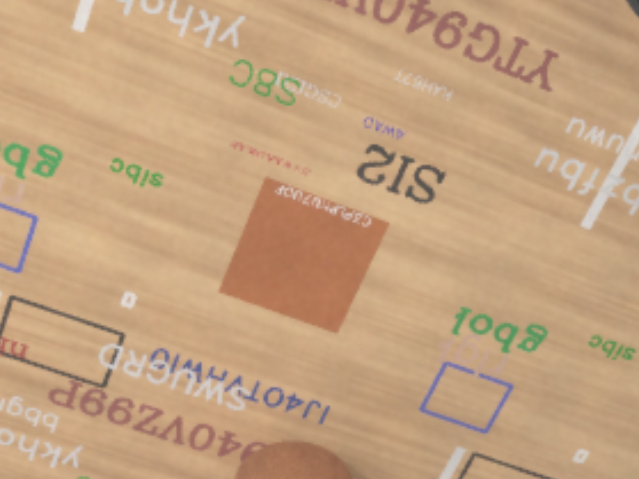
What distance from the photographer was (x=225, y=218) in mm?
437

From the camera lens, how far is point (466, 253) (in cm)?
44.0

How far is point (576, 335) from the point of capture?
1.492ft

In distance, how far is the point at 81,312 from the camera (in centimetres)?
45.8

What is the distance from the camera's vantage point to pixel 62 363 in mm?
469

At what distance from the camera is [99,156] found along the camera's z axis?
0.428 meters

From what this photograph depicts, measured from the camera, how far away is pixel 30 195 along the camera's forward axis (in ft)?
1.430

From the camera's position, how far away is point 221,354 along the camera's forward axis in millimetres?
464
